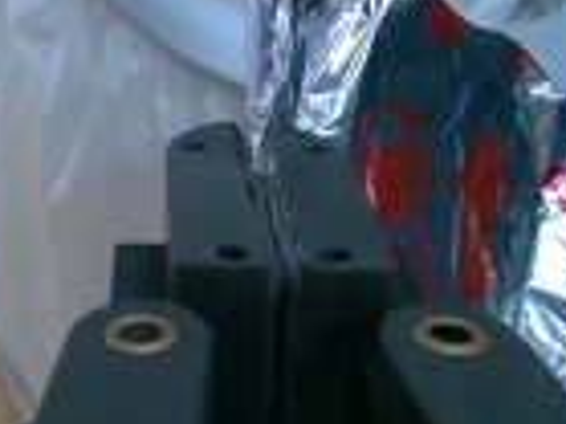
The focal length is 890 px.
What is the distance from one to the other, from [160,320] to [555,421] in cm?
3.4

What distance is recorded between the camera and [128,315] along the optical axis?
0.261 ft

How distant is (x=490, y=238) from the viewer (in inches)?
5.66

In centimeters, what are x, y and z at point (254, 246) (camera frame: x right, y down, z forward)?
(-0.3, 0.4, 9.1)

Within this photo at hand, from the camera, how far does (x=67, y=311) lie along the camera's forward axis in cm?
27.6

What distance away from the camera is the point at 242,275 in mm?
87

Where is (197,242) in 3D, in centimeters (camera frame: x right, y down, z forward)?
(-0.9, 0.3, 9.1)

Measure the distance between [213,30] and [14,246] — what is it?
11.4 cm

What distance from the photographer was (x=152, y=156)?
0.235 m

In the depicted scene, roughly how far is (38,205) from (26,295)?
4.7 centimetres

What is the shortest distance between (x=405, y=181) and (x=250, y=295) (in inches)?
2.44

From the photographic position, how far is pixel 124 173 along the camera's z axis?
240 mm

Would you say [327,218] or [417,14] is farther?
[417,14]

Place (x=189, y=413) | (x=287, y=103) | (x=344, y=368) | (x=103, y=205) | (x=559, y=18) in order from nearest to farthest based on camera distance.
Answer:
(x=189, y=413), (x=344, y=368), (x=287, y=103), (x=103, y=205), (x=559, y=18)

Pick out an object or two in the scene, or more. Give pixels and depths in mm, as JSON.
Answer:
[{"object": "bin", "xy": [116, 112], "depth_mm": 237}, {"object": "crinkled packet", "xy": [466, 181], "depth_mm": 145}]

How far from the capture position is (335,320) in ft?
0.291

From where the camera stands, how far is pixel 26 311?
30.3cm

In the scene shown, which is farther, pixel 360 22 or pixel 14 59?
pixel 14 59
